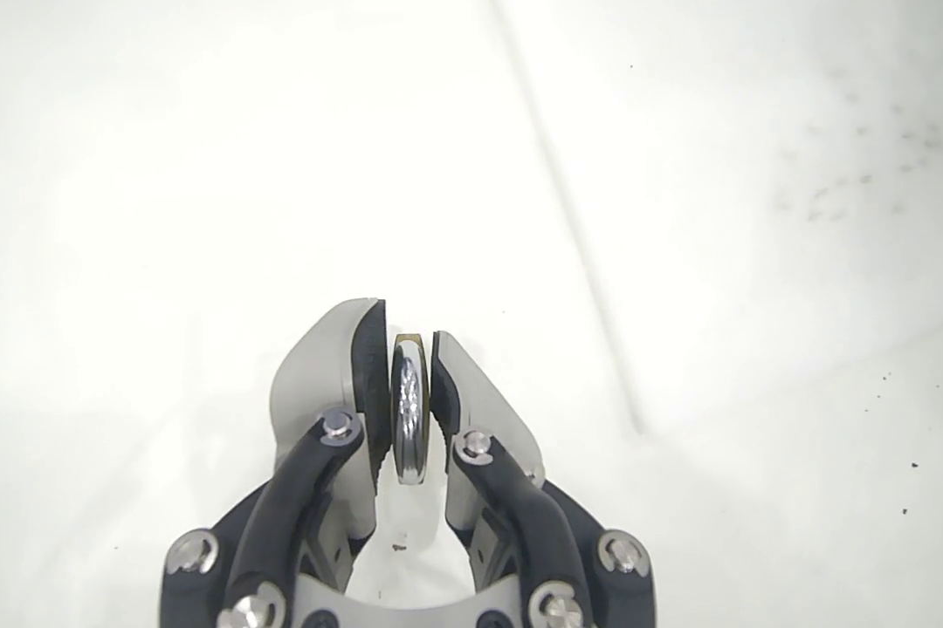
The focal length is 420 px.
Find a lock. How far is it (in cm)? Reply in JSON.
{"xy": [407, 406], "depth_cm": 10.6}
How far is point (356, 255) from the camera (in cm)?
16.0
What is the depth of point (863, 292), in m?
0.174
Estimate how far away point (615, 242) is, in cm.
16.6
